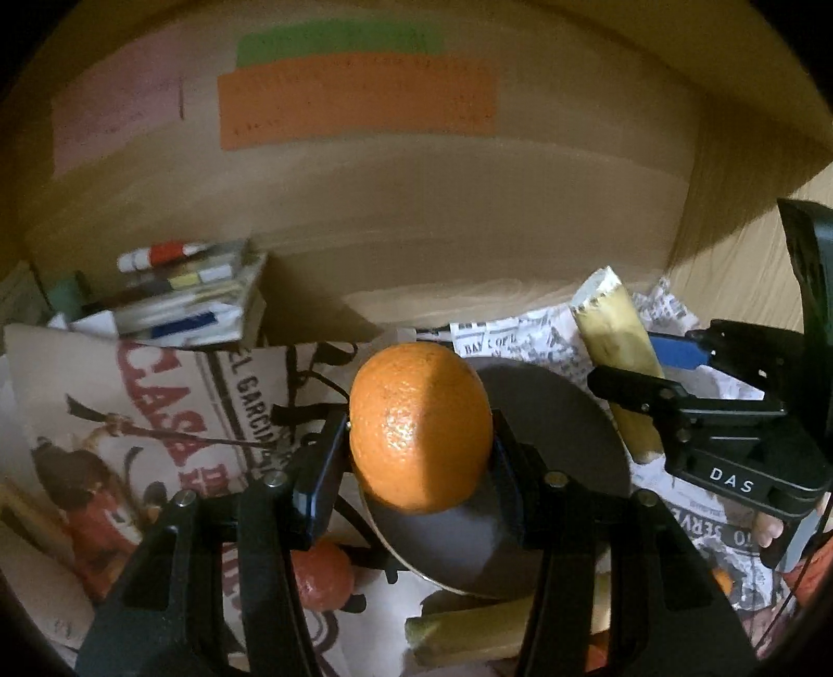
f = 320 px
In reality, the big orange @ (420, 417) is 44 mm wide.
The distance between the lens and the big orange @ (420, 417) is 90 mm.
